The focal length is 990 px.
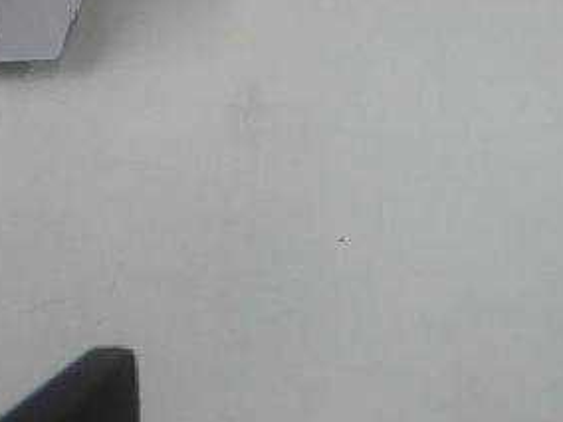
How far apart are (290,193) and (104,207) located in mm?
83

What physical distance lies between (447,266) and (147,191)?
143 mm

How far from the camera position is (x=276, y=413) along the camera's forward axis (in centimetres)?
38.7

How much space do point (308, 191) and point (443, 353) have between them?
0.349ft

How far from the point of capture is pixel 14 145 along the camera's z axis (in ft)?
1.620

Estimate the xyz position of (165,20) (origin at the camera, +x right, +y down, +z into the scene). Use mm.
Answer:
(-62, -104, 550)

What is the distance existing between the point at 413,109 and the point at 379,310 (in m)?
0.124

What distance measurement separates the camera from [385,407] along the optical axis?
383 mm

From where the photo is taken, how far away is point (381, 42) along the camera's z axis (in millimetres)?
528

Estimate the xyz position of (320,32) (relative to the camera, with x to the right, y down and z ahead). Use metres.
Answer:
(0.021, -0.097, 0.537)

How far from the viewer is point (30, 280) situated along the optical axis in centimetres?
43.9

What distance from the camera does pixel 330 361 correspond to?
0.400 m

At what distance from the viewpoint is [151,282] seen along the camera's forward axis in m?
0.433

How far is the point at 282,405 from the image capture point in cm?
38.8

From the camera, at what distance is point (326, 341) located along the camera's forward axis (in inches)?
15.95

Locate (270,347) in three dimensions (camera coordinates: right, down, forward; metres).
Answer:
(-0.004, 0.055, 0.406)

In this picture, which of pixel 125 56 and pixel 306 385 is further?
pixel 125 56

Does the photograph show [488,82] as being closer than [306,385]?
No

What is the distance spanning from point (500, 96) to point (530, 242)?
0.318 ft

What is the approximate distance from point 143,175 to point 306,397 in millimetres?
143
